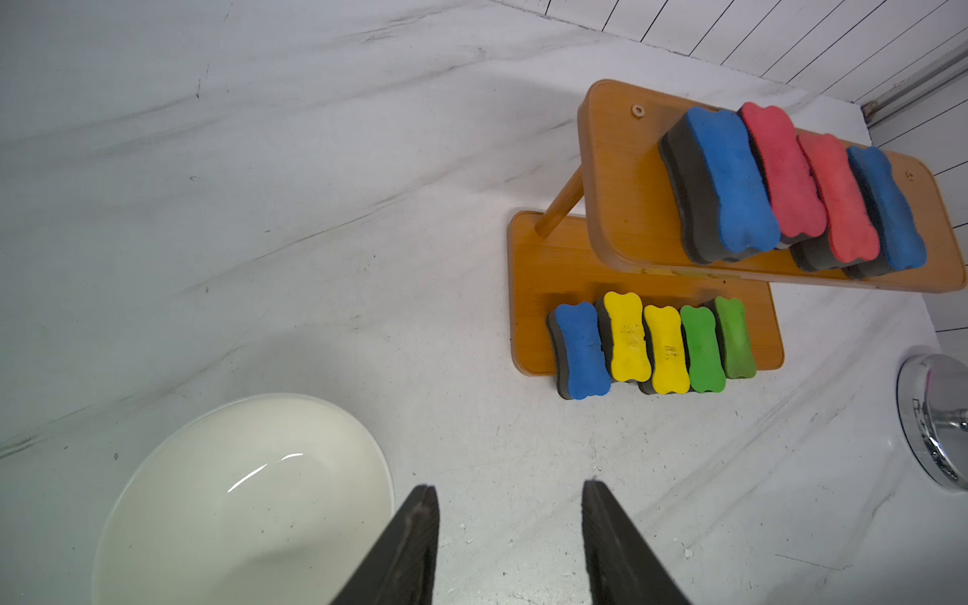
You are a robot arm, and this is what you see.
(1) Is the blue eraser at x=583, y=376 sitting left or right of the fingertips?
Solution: Right
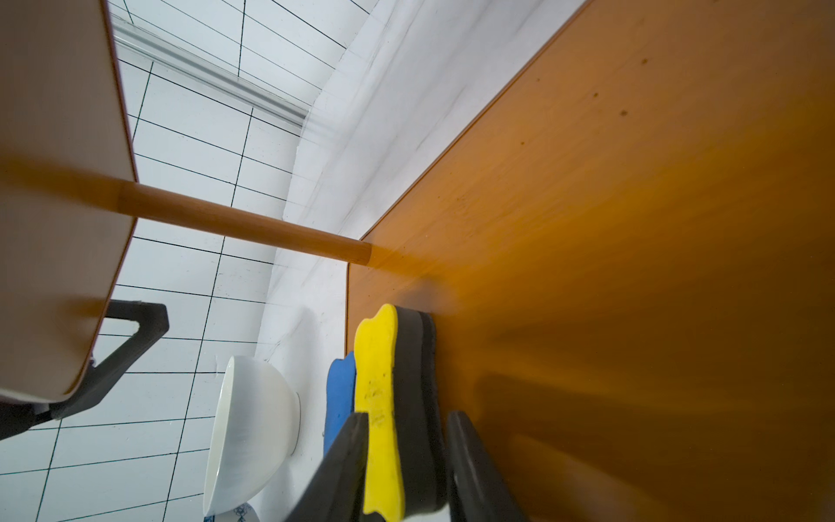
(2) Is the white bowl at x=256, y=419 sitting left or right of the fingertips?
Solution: Left
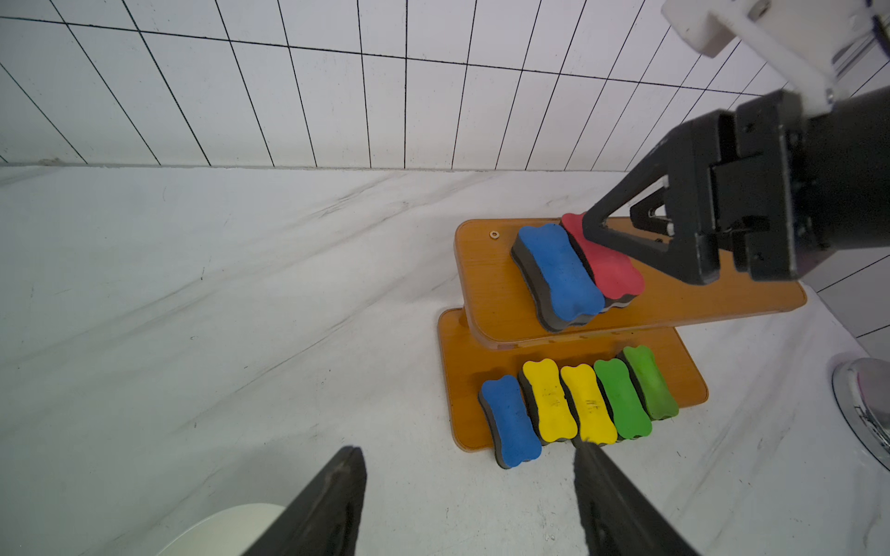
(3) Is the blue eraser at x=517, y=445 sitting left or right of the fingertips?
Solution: Right
